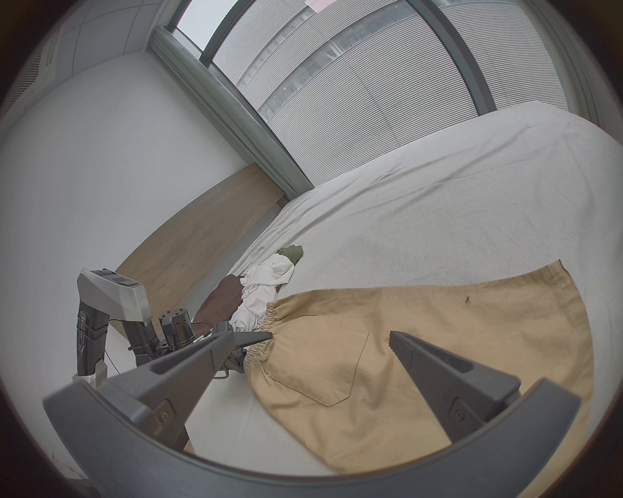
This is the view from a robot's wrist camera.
(1) Is the point at x=230, y=255 farther from the camera than the point at x=347, y=346? Write 1 for yes and 0 for no.
Solution: 1
(2) what depth is the point at x=313, y=173 at
Measure in meters. Just the number.
Solution: 1.291
(3) How far is the point at x=352, y=271 from me, looking through this camera (meters)? Just the number.
Solution: 0.339
(4) Give me the depth of the point at x=396, y=192. Measure in meters. Just the number.
Solution: 0.443
(5) farther from camera: the point at x=189, y=139 or the point at x=250, y=313?
Solution: point at x=189, y=139
(6) distance from the point at x=313, y=173 to the point at x=352, y=271 (meters)? Just the number.
Solution: 1.160
